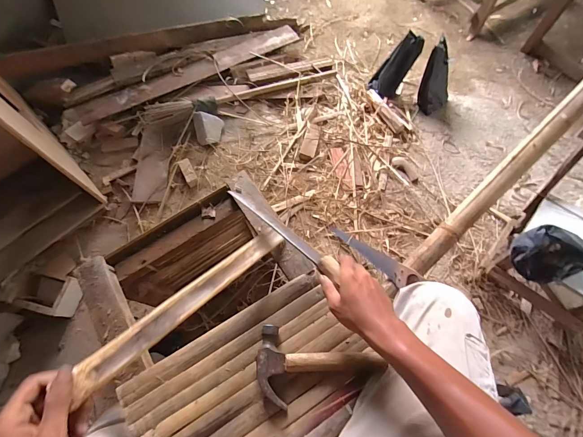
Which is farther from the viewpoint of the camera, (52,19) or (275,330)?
(52,19)

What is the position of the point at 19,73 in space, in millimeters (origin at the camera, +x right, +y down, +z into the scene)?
(-1143, -611, 1294)

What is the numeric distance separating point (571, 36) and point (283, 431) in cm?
229.0

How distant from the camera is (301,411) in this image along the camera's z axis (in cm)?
50.8

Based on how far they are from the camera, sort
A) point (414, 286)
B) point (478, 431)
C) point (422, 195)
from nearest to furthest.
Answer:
1. point (478, 431)
2. point (414, 286)
3. point (422, 195)

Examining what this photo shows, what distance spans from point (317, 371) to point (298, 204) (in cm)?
72.9

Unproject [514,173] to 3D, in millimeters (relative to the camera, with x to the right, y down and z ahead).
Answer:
(671, -135, 931)

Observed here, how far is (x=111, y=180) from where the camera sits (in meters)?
1.256

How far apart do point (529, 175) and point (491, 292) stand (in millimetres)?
587

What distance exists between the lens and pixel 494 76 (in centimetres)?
145.4

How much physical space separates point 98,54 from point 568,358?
211.0cm

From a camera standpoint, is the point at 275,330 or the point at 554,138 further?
the point at 554,138

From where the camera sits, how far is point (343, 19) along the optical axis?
1675 mm

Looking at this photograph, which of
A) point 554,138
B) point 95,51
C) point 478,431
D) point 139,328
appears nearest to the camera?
point 478,431

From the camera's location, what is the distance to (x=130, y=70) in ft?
4.420

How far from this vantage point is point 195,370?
1.798ft

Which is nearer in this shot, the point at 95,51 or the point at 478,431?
the point at 478,431

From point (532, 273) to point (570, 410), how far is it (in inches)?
16.61

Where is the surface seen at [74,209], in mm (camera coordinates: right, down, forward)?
(-824, -34, 1176)

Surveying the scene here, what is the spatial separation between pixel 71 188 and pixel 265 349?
1079 millimetres

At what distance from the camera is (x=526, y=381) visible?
95.9 cm

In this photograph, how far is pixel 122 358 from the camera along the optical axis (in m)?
0.370

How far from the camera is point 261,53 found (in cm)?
144.8
